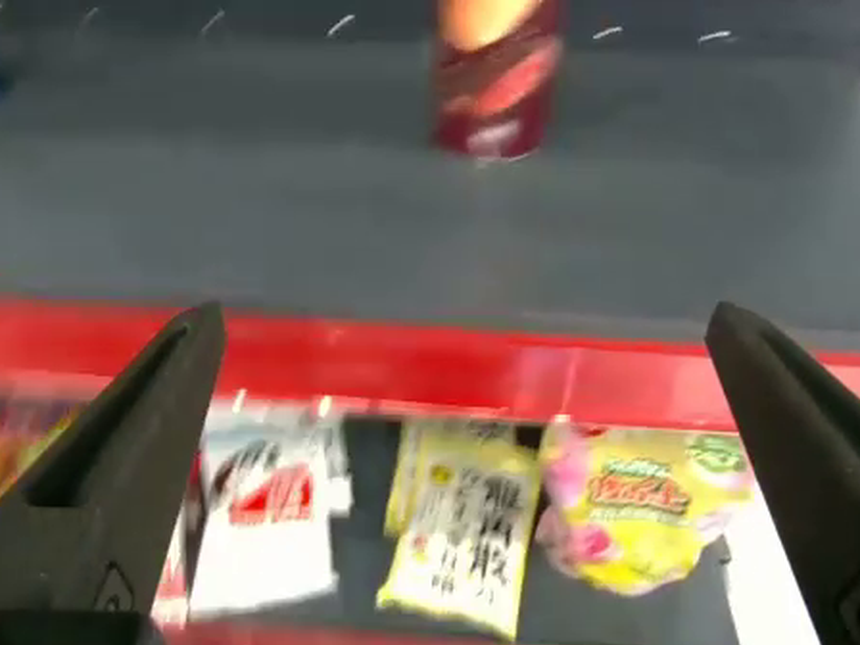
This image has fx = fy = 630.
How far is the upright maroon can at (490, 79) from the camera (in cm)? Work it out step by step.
Real size ≈ 6.3 cm
Edge pixels: (434, 79), (553, 79)
Apparent size = 553 - 434 = 119 px
Distance = focal length × real size / apparent size = 630 × 6.3 / 119 = 33.4 cm
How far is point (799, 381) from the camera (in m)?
0.10
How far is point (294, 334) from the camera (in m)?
0.27
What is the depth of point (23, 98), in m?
0.41
